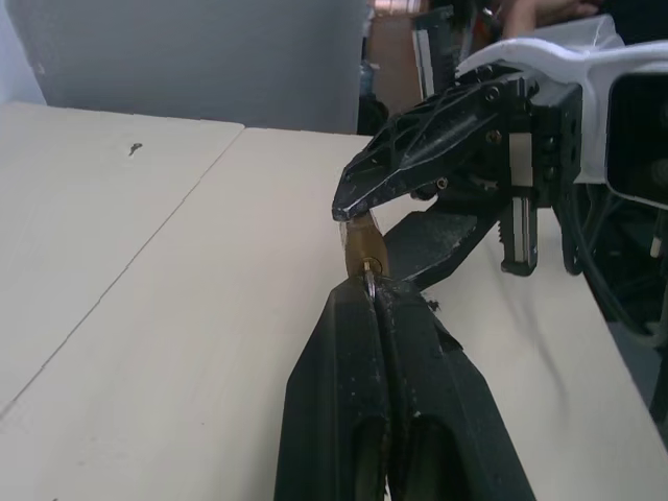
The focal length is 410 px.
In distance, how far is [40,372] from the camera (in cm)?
26.1

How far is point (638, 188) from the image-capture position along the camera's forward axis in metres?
0.137

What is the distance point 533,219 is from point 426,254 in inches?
2.11

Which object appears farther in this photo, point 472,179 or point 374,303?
point 472,179

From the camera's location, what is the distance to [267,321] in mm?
298

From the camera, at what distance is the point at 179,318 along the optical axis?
0.977ft

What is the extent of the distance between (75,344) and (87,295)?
0.048m

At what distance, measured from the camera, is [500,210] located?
0.500 ft

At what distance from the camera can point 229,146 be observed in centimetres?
53.1

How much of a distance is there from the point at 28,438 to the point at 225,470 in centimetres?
11.4

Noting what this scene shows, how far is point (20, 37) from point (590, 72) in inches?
30.32

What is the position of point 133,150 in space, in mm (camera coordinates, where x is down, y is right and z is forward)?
(-128, -253, 513)

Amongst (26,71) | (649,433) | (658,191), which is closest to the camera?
(658,191)

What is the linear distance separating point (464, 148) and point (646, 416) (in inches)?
9.05

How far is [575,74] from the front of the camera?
0.141m

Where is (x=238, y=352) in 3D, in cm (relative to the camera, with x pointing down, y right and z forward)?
(6.7, -6.4, 27.7)

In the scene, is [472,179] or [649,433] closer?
[472,179]

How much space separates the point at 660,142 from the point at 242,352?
9.61 inches

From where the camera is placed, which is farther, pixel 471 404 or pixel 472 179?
pixel 472 179

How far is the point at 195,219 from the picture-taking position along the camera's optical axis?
1.304ft

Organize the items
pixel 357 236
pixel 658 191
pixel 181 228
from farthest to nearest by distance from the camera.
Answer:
pixel 181 228 > pixel 658 191 > pixel 357 236

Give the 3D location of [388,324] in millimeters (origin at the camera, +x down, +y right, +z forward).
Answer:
(12, 9, 69)

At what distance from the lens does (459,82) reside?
0.154 m
